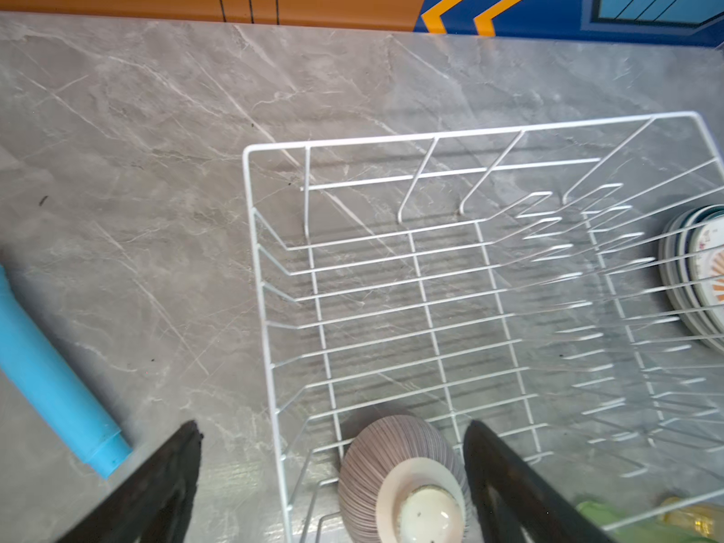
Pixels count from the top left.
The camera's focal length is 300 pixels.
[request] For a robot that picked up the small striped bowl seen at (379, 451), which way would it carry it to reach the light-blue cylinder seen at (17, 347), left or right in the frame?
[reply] left
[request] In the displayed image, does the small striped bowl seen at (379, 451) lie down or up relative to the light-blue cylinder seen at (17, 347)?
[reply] down
